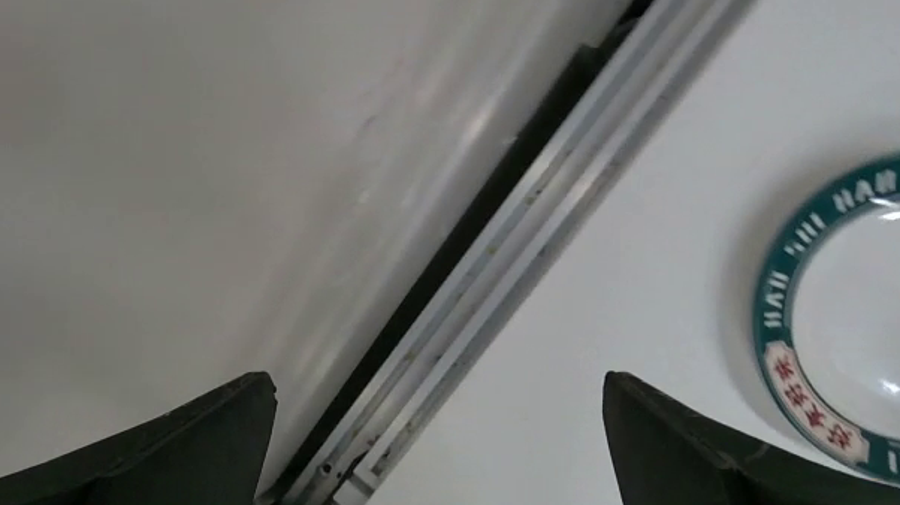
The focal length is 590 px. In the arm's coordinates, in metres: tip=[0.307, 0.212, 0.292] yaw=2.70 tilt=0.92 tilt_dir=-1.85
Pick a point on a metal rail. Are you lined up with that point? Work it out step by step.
Metal rail: at (573, 206)
Where the gripper would land if lowered straight down: (531, 345)
Offset right in the image ≈ 0.030 m
Offset up in the image ≈ 0.097 m
Image right, in the arm's axes = (cos(yaw), sin(yaw)) = (cos(2.70), sin(2.70)) = (-0.904, 0.427)
Image up, in the arm's axes = (-sin(yaw), cos(yaw)) = (-0.427, -0.904)
Move = offset right * image right + offset up * image up = 0.030 * (-0.904, 0.427) + 0.097 * (-0.427, -0.904) = (-0.069, -0.075) m
Target = tip + move = (0.307, 0.212) + (-0.069, -0.075) = (0.238, 0.137) m
Length of the move = sqrt((-0.069)^2 + (-0.075)^2) = 0.102 m
Lined up (within 0.02 m)? 0.102 >= 0.02, so no
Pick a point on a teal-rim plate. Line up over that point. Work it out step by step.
Teal-rim plate: at (857, 327)
Where the gripper would land if lowered straight down: (531, 345)
Offset right in the image ≈ 0.205 m
Offset up in the image ≈ 0.011 m
Image right, in the arm's axes = (cos(yaw), sin(yaw)) = (cos(2.70), sin(2.70)) = (-0.904, 0.427)
Image up, in the arm's axes = (-sin(yaw), cos(yaw)) = (-0.427, -0.904)
Move = offset right * image right + offset up * image up = 0.205 * (-0.904, 0.427) + 0.011 * (-0.427, -0.904) = (-0.190, 0.078) m
Target = tip + move = (0.307, 0.212) + (-0.190, 0.078) = (0.117, 0.290) m
Length of the move = sqrt((-0.190)^2 + 0.078^2) = 0.205 m
Lined up already (within 0.02 m)? 0.205 >= 0.02, so no
